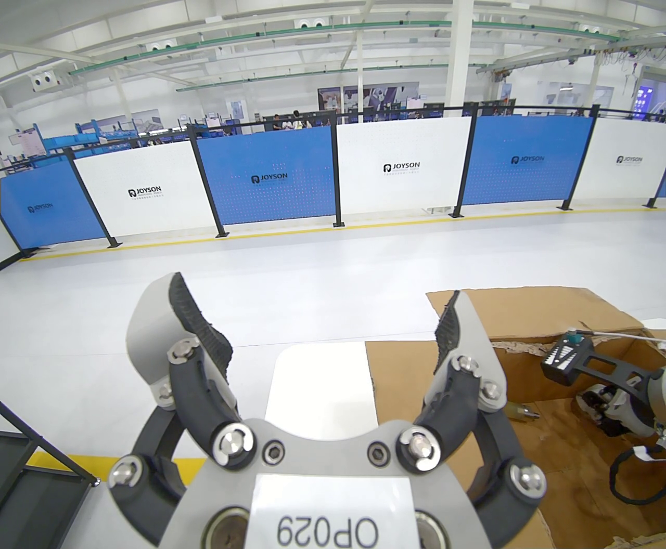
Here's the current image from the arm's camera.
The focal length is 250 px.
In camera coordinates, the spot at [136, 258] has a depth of 101 inches.
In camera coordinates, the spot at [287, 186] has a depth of 109 inches.
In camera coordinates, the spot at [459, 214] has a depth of 118 inches.
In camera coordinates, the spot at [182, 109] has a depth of 330 inches.
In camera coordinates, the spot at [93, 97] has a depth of 304 inches.
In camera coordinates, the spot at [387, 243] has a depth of 99 inches.
